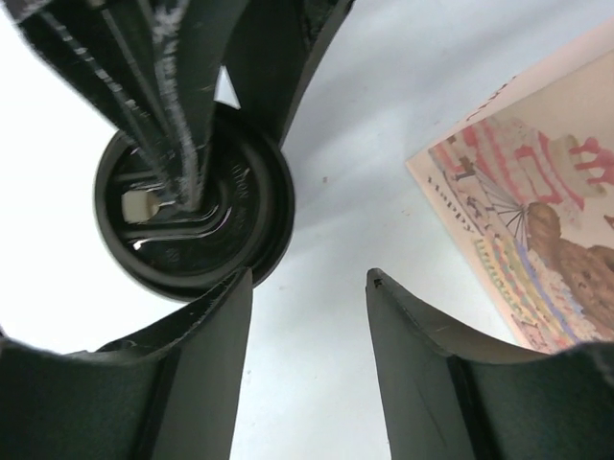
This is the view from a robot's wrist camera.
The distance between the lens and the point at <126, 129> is 5.1 inches.
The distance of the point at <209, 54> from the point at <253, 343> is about 8.2 inches.
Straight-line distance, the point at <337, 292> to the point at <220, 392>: 6.6 inches.
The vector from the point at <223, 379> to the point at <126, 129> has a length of 3.5 inches.
